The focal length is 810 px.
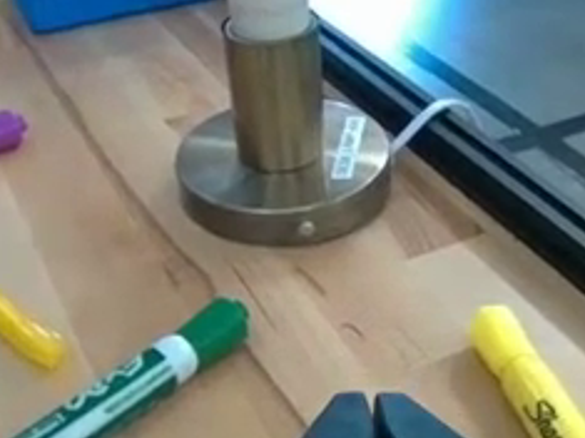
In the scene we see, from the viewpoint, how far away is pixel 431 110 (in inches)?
15.55

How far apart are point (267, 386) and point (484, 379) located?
0.077 m

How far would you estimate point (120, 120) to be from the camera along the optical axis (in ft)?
1.452

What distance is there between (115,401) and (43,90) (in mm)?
262

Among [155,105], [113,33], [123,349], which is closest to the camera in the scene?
[123,349]

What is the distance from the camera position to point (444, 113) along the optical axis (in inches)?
15.67

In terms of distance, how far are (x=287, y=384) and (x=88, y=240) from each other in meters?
0.123

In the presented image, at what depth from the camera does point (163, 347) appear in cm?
27.9

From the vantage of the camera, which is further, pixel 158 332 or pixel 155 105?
pixel 155 105

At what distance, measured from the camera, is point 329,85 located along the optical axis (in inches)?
18.17

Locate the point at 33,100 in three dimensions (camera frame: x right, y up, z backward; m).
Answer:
(-0.145, 0.065, -0.464)

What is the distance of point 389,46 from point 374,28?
0.438 ft

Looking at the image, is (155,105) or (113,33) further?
(113,33)

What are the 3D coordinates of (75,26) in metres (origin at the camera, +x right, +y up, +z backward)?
(-0.141, 0.125, -0.544)

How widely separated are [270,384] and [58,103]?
24.6 cm

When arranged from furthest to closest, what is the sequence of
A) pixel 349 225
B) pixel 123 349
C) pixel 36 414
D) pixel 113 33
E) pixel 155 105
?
pixel 113 33
pixel 155 105
pixel 349 225
pixel 123 349
pixel 36 414

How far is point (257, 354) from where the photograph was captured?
0.978 feet

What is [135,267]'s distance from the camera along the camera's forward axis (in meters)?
0.341

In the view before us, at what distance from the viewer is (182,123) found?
0.438 metres

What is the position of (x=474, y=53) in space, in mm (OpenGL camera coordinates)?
(548, 494, -2491)

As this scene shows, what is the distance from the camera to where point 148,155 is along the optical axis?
1.356 feet

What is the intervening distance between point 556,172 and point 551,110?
298 millimetres

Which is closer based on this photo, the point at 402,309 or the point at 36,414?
the point at 36,414
